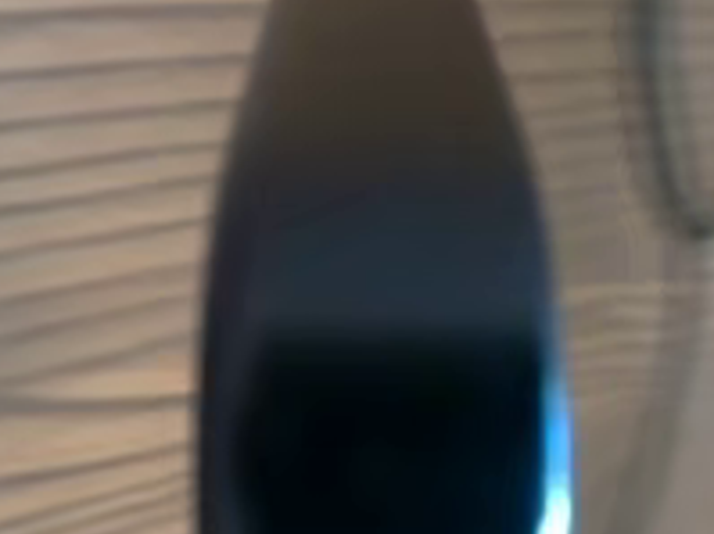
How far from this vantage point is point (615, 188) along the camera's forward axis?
38.8cm

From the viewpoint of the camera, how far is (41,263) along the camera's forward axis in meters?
0.195

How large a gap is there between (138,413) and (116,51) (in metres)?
0.066

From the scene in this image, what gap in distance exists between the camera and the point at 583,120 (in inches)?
14.15

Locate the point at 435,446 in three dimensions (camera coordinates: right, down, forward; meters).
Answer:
(0.003, 0.007, 0.045)

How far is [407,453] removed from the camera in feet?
0.148

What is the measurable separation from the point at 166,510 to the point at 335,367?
0.193 m

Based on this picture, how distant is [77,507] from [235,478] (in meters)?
0.173

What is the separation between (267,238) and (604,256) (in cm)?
35.4

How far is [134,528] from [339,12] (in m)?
0.174

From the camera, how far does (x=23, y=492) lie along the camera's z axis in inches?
7.82

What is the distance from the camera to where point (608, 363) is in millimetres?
406

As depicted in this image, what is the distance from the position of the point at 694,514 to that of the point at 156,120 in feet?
1.263

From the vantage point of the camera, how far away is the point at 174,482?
229 mm

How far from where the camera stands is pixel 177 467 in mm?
230

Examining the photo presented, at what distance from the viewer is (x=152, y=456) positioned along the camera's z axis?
223mm

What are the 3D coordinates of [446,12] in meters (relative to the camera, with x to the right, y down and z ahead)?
(0.005, -0.014, 0.065)

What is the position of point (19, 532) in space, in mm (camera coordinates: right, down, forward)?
(-58, 46, 199)
